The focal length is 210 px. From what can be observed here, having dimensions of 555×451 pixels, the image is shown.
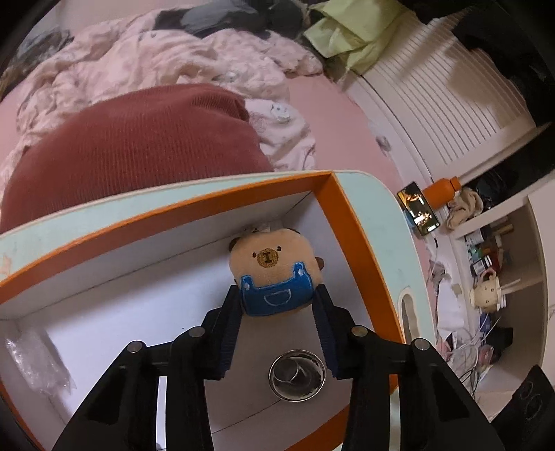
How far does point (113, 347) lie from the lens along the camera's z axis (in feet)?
0.29

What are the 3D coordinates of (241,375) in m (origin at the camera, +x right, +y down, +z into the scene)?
(-0.023, 0.090, 0.116)

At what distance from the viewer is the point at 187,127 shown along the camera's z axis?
0.16 m

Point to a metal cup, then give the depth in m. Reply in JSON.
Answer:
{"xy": [298, 374], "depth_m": 0.125}

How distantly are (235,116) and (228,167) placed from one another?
94mm

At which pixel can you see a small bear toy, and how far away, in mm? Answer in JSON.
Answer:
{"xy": [274, 274], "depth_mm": 112}

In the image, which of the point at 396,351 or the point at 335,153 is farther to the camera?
the point at 335,153

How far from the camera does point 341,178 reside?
0.20 m

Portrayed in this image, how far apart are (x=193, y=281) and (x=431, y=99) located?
811 millimetres

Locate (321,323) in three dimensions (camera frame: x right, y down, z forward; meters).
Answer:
(0.020, 0.041, 0.092)

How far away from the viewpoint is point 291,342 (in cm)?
13.5

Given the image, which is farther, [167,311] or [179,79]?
[179,79]

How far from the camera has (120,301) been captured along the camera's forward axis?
0.10 meters

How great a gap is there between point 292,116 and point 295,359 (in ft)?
1.28

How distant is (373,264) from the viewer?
3.82 inches

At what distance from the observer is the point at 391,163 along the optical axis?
2.116 ft

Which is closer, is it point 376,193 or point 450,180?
point 376,193

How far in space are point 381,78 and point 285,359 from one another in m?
0.93

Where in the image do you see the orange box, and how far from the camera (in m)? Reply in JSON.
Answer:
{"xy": [350, 222], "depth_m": 0.102}

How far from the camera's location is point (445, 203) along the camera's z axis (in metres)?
0.49
